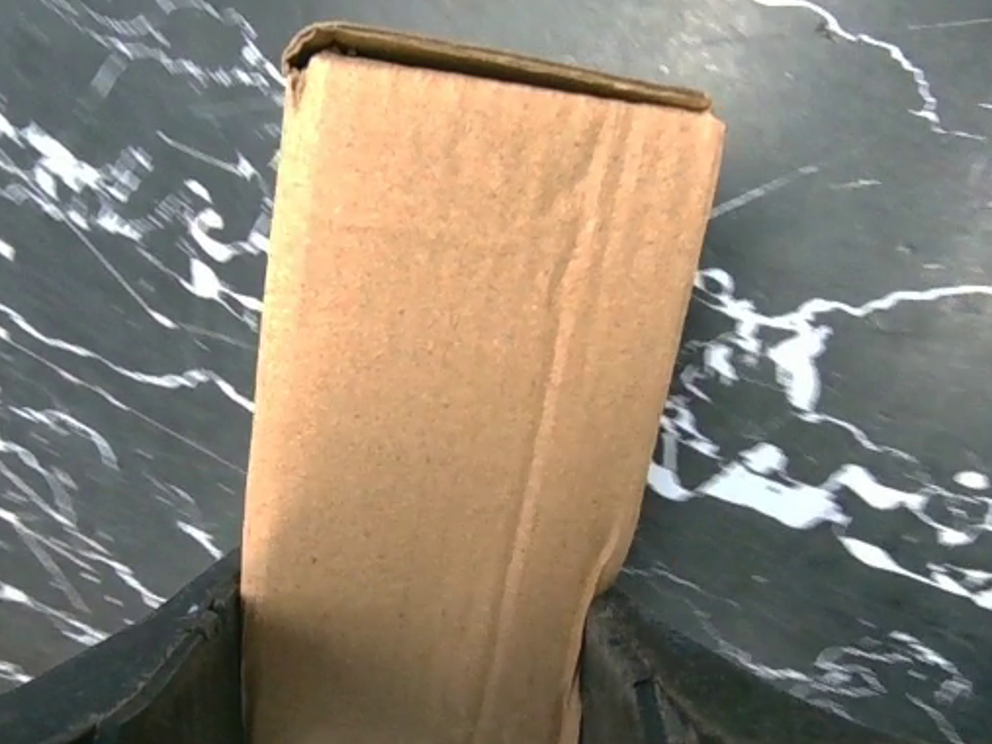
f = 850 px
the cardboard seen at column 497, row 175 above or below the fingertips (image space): above
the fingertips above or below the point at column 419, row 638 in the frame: above
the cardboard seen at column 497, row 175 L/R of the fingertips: right
